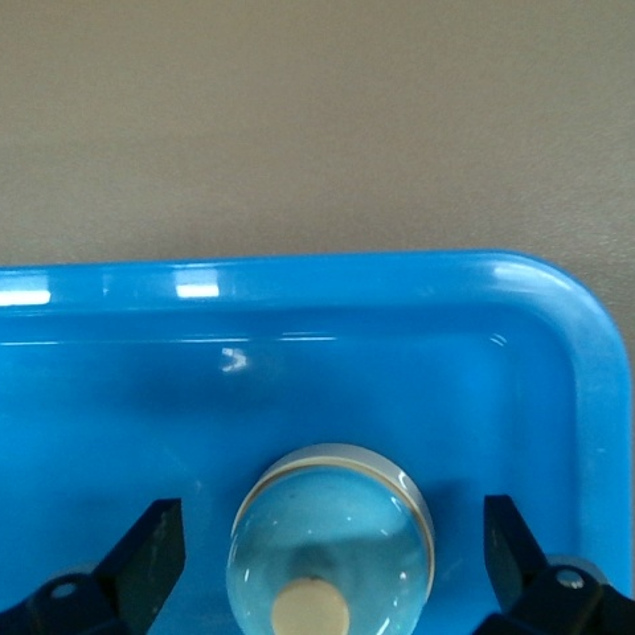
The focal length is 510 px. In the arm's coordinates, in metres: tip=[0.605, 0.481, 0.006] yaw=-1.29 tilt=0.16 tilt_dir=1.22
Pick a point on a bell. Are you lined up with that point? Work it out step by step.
Bell: at (331, 536)
Going straight down, the gripper lands at: (333, 505)
Gap right in the image: about 0.006 m
Gap up in the image: about 0.002 m
Image right, in the arm's axes = (cos(yaw), sin(yaw)) = (cos(-1.29), sin(-1.29)) = (0.277, -0.961)
Image up, in the arm's axes = (-sin(yaw), cos(yaw)) = (0.961, 0.277)
Move = gap right * image right + gap up * image up = 0.006 * (0.277, -0.961) + 0.002 * (0.961, 0.277) = (0.004, -0.005) m
Target = tip + move = (0.605, 0.481) + (0.004, -0.005) = (0.609, 0.476) m
Distance to move = sqrt(0.004^2 + (-0.005)^2) = 0.006 m
Lined up (within 0.02 m)? 0.006 < 0.02, so yes
